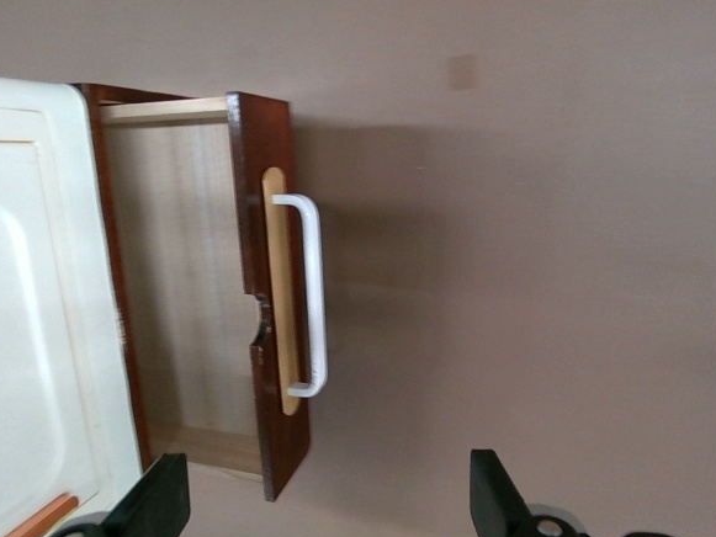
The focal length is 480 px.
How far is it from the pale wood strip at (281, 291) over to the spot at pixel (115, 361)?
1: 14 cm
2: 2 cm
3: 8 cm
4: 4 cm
1
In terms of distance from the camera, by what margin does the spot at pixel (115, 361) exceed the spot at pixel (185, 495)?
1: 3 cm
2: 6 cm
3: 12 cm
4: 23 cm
4
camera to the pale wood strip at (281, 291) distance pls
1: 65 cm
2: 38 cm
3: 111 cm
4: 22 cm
2
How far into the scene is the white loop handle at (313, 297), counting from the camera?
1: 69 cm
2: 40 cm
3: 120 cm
2
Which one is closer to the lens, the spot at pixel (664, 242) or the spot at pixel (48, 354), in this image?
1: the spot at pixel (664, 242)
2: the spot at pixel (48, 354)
2
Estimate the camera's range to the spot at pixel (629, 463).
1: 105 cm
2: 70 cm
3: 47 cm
3
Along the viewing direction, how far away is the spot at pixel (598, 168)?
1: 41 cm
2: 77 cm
1
